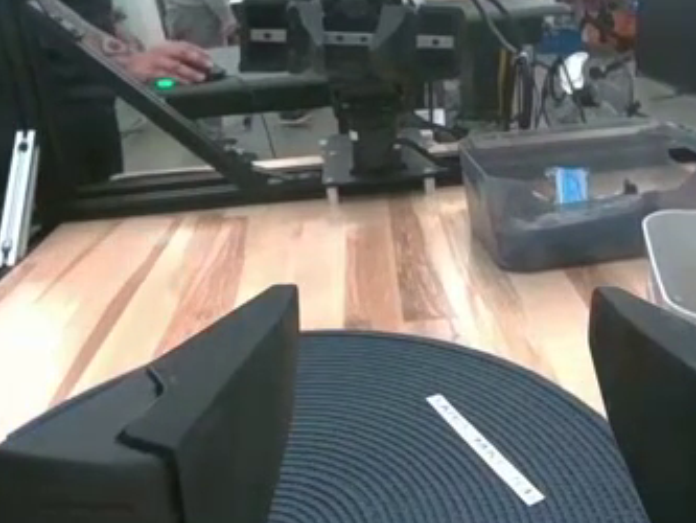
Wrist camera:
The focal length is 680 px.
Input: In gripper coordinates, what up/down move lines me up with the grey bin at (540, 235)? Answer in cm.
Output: It's 16.1 cm down.
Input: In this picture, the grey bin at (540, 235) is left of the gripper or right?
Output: It's right for the grey bin at (540, 235).
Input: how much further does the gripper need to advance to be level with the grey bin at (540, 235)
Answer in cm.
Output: 39.2 cm from the fingertips.
